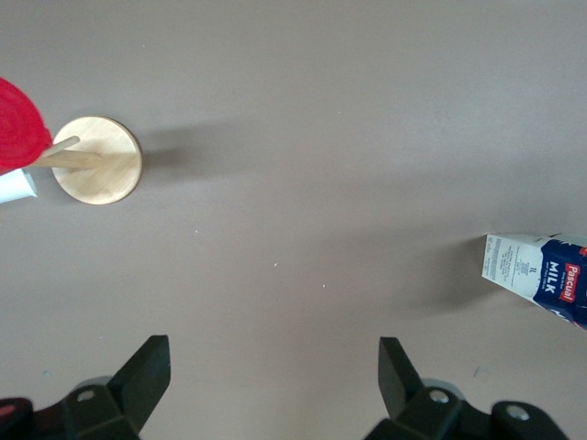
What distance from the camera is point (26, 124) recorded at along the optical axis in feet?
0.820

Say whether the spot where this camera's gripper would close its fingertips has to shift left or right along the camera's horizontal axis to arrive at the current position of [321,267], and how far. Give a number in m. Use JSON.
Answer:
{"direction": "right", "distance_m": 0.049}

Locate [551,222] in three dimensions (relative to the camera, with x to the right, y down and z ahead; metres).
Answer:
(0.408, -0.003, 0.563)

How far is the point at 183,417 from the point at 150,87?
0.523 metres

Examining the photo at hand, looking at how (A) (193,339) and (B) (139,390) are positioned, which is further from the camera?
(A) (193,339)

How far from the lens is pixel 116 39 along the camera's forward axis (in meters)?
0.492

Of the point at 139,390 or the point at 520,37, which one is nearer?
the point at 139,390

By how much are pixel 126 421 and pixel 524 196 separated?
0.622m

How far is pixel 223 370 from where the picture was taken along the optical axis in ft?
1.886

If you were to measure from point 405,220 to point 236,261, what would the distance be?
270 millimetres

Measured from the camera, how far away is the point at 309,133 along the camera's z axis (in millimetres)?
524

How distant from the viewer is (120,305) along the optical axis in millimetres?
550

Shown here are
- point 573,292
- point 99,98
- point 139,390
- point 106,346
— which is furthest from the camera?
point 106,346

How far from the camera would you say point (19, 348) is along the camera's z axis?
1.813 feet

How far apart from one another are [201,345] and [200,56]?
0.437 m

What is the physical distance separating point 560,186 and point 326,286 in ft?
1.315

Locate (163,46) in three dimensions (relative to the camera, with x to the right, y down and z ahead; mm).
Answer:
(-187, -250, 496)

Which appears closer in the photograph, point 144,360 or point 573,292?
point 144,360

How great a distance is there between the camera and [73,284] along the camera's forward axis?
54.1 cm

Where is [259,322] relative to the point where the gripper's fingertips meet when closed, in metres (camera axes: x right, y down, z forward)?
(-0.049, 0.094, 0.400)

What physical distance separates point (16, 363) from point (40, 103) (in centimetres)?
40.3

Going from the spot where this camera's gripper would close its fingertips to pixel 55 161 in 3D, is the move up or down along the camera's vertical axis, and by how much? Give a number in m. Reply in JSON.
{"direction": "up", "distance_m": 0.133}

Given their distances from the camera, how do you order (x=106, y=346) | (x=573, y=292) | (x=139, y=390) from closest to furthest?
(x=139, y=390)
(x=573, y=292)
(x=106, y=346)

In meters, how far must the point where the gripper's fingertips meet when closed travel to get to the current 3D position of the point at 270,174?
0.391

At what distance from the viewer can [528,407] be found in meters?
0.097

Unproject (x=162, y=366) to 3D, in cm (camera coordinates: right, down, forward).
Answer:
(-5.5, 5.8, 14.5)

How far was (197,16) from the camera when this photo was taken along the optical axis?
49.3 cm
